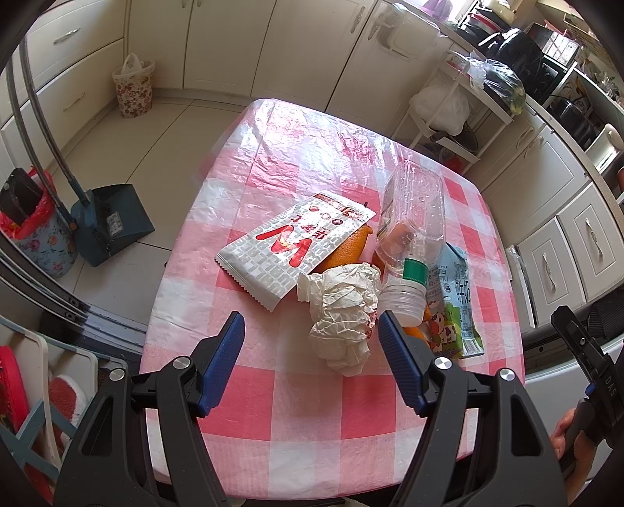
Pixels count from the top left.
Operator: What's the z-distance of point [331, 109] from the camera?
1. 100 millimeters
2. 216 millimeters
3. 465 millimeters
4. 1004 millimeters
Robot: 4
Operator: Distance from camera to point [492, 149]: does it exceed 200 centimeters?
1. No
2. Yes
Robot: 1
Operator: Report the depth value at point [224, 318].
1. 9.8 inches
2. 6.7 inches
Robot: 2
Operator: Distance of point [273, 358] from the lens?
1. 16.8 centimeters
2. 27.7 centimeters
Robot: 1
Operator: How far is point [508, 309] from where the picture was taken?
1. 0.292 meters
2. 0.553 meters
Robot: 1
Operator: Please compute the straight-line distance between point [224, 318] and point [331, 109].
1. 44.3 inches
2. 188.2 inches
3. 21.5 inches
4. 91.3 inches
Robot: 1
